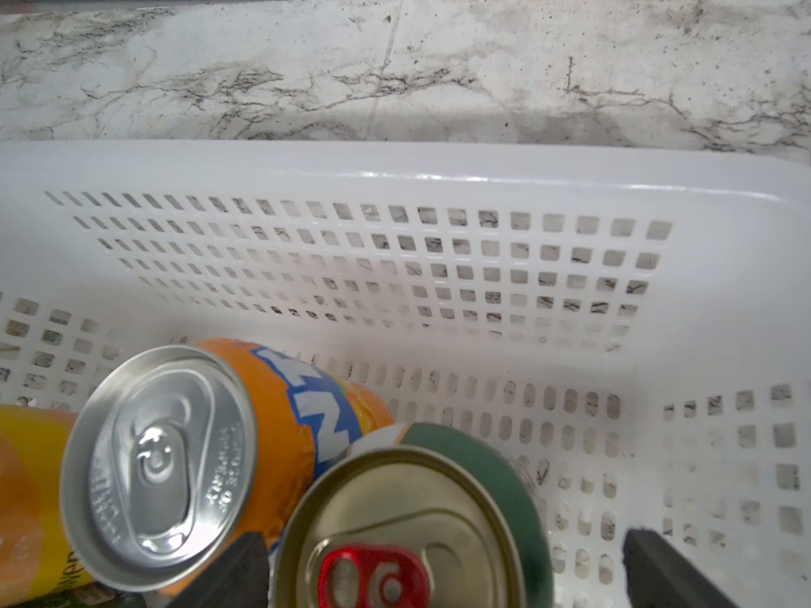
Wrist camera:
How far should you strafe to line up with the dark green can at column 403, row 573 (mm)?
left: 7
